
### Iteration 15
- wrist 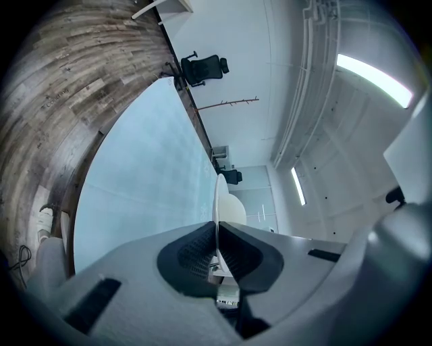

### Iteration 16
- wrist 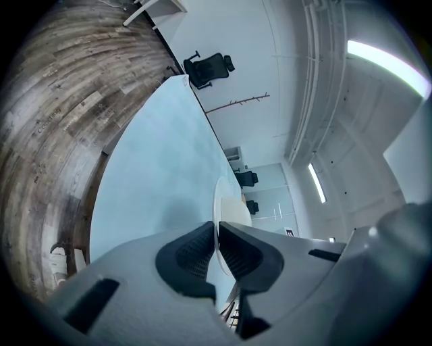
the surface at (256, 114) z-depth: 2.60 m.
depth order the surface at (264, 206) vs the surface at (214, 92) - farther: The surface at (264, 206).
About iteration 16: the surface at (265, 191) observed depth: 3.64 m.
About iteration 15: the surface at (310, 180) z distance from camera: 2.79 m.
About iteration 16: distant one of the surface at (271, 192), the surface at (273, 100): The surface at (271, 192).
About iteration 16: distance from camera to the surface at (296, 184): 3.34 m.
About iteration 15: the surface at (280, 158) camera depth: 3.68 m.
